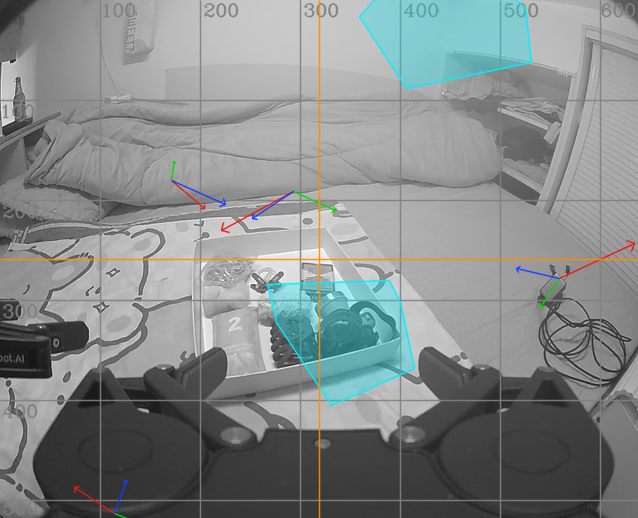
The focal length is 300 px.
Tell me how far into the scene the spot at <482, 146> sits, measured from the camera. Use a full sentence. Judging by eye, the spot at <482, 146> is 1.061 meters from the camera.
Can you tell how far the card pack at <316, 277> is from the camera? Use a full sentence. The range from the camera to the card pack at <316, 277> is 0.535 meters.
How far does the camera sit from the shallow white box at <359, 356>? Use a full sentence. The z-distance from the camera to the shallow white box at <359, 356> is 0.381 meters.
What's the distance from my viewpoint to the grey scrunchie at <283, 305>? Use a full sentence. In camera coordinates, the grey scrunchie at <283, 305> has a depth of 0.441 meters.
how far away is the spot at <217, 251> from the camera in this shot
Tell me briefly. The spot at <217, 251> is at a depth of 0.565 meters.
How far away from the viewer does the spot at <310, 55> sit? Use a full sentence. The camera sees the spot at <310, 55> at a depth of 1.104 meters.
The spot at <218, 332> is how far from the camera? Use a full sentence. Along the camera's viewing axis, the spot at <218, 332> is 0.413 meters out.
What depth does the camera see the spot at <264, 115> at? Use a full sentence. In camera coordinates, the spot at <264, 115> has a depth of 1.046 meters.
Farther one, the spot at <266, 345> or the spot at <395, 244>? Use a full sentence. Depth comparison of the spot at <266, 345> and the spot at <395, 244>: the farther is the spot at <395, 244>.
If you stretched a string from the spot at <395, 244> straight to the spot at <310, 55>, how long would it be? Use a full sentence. The distance from the spot at <395, 244> to the spot at <310, 55> is 1.059 meters.
